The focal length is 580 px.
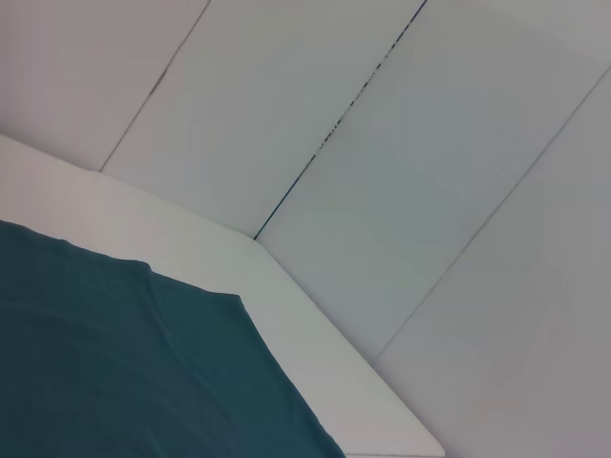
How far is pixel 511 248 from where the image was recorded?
922mm

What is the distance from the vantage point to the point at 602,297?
2.699 ft

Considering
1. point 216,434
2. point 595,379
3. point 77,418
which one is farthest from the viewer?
point 595,379

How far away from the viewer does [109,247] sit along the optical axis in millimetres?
727

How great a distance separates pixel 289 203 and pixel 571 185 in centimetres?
54.1

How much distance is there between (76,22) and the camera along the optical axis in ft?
2.639

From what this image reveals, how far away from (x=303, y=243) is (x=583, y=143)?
532mm

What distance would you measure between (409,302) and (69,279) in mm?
596

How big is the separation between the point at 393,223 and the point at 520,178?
230 mm

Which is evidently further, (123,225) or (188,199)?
(188,199)

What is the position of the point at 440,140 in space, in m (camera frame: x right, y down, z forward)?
(0.253, -0.166, 1.048)

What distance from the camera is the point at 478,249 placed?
95.4 centimetres

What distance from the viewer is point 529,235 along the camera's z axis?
2.986 ft

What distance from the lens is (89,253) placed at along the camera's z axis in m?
0.666

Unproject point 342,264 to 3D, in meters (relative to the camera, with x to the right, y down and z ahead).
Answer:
(0.082, 0.061, 1.106)

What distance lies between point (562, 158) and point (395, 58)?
392 millimetres

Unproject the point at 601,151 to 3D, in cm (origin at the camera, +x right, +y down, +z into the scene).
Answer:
(45.2, -12.2, 87.8)

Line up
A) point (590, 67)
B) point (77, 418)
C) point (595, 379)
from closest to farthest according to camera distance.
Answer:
point (77, 418) < point (595, 379) < point (590, 67)

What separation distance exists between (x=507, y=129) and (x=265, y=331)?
528 millimetres

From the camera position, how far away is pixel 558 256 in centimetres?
87.6

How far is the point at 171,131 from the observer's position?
980 mm

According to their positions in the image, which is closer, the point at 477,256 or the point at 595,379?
the point at 595,379

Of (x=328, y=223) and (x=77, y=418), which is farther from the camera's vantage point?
(x=328, y=223)
